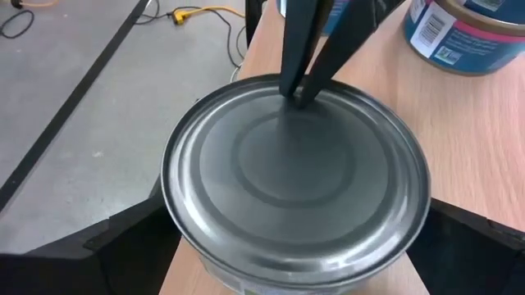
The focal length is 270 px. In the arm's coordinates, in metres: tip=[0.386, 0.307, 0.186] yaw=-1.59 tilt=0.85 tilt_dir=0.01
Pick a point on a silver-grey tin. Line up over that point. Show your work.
Silver-grey tin: pixel (296, 185)
Going straight down, the gripper lands at: (289, 196)
Error right in the image ≈ 0.001 m
Error up in the image ≈ -0.006 m (measured in the arm's xy plane; from this camera angle, the point appears above the landing spot)
Image right, in the arm's axes = (cos(yaw), sin(yaw)) = (cos(-1.59), sin(-1.59)) = (-0.019, -1.000)
Image up, in the arm's axes = (-sin(yaw), cos(yaw)) = (1.000, -0.019)
Move = error right × image right + error up × image up = 0.001 × (-0.019, -1.000) + (-0.006) × (1.000, -0.019) = (-0.006, -0.001) m
New position = tip + move = (0.386, 0.307) + (-0.006, -0.001) = (0.380, 0.306) m
Distance to move = √((-0.006)² + (-0.001)²) = 0.006 m
Lined up before moving (within 0.02 m)? 0.006 < 0.02, so yes
